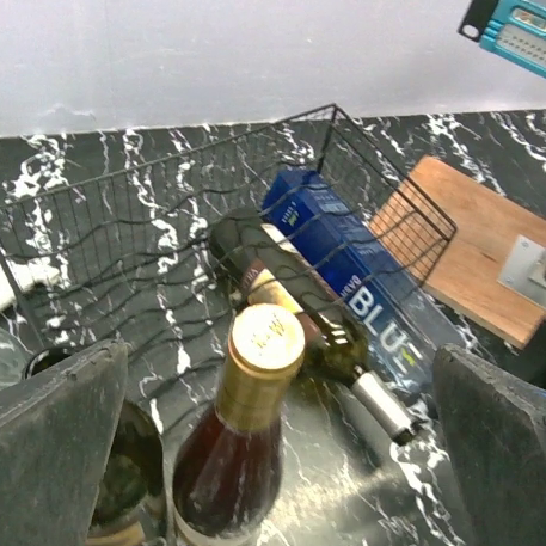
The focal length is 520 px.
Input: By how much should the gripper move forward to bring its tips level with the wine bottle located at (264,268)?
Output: Around 0.264 metres
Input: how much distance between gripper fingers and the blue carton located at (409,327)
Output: Around 0.368 metres
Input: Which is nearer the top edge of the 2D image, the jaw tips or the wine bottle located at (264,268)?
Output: The wine bottle located at (264,268)
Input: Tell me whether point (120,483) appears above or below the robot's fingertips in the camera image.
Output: Below
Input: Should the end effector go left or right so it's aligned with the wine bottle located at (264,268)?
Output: Left
